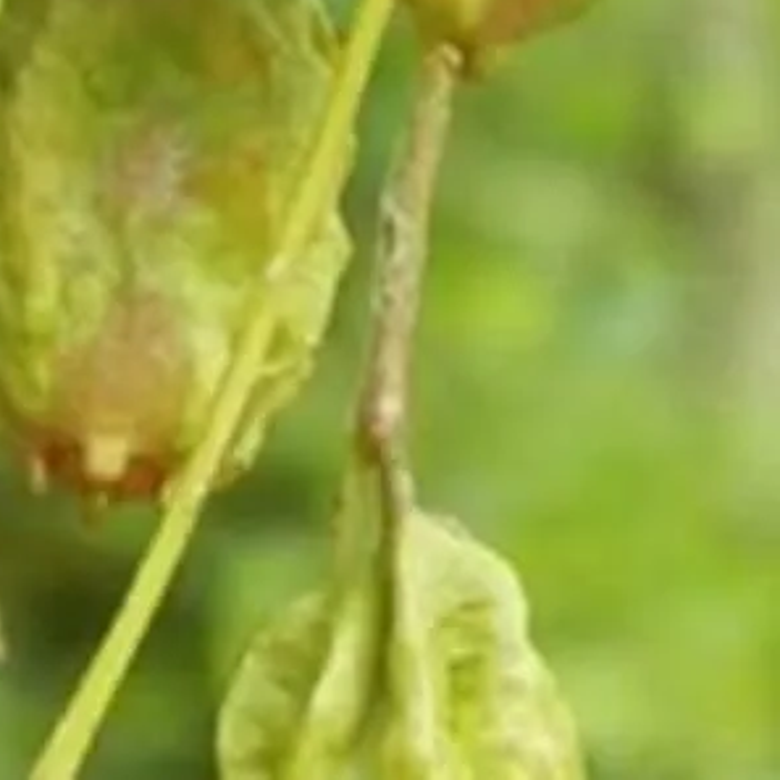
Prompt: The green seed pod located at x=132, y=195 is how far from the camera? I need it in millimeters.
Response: 388 mm

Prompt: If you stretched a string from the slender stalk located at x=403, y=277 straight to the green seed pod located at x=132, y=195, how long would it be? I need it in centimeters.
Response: 1.6 cm

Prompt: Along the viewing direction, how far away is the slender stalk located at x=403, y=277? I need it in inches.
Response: 14.9 in

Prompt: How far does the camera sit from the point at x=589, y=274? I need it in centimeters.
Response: 78.2 cm

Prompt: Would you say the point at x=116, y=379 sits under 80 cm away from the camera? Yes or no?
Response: yes

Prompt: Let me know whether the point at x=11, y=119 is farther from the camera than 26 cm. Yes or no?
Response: yes

